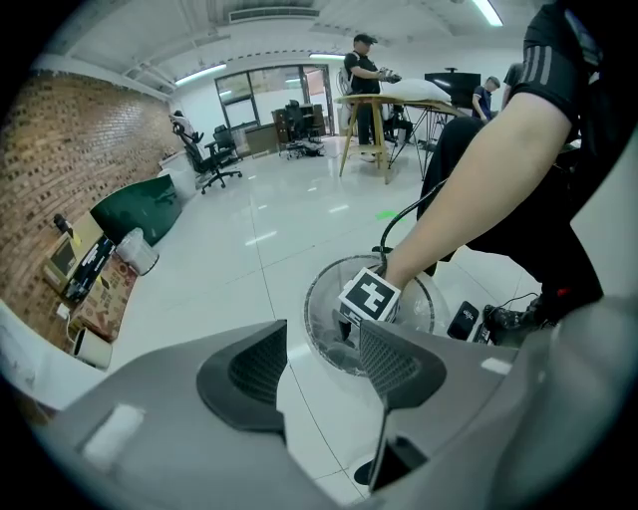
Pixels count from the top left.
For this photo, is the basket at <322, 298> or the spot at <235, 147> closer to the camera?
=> basket at <322, 298>
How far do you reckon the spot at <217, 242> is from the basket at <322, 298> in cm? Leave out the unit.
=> 95.3
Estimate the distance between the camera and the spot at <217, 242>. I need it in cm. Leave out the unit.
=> 91.7
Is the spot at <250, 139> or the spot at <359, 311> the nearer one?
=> spot at <359, 311>
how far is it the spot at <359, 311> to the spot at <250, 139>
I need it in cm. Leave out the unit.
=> 435.5
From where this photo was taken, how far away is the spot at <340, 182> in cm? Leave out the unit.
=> 134.9
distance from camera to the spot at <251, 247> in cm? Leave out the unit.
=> 83.2
